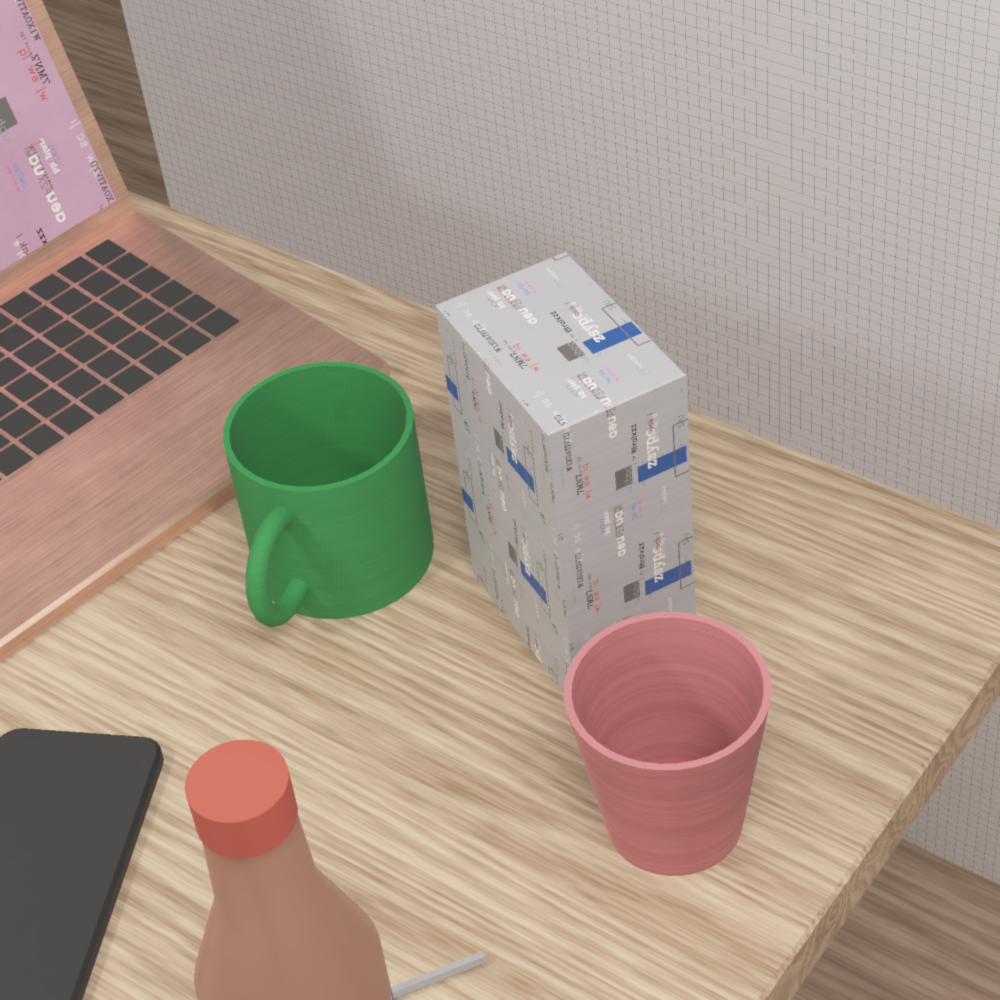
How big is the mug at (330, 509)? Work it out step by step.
Actual size ~ 11.6 cm
Opposite edges: (309, 363), (347, 617)
Apparent size = sqrt((347 - 309)**2 + (617 - 363)**2) = 257 px
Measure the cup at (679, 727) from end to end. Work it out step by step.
Actual size ~ 10.2 cm
Opposite edges: (641, 615), (724, 857)
Apparent size = sqrt((724 - 641)**2 + (857 - 615)**2) = 256 px
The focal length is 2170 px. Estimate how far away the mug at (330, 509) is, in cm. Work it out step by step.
Distance = focal length * actual size / apparent size = 2170 * 11.6 / 257 = 97.9 cm
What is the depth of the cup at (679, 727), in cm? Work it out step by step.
Distance = focal length * actual size / apparent size = 2170 * 10.2 / 256 = 86.5 cm
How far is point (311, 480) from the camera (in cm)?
102.6
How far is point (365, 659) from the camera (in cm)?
95.9
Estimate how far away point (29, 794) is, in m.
0.910
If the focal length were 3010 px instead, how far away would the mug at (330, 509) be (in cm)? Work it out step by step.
Distance = focal length * actual size / apparent size = 3010 * 11.6 / 257 = 135.9 cm
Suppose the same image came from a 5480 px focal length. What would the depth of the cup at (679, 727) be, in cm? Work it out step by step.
Distance = focal length * actual size / apparent size = 5480 * 10.2 / 256 = 218.3 cm
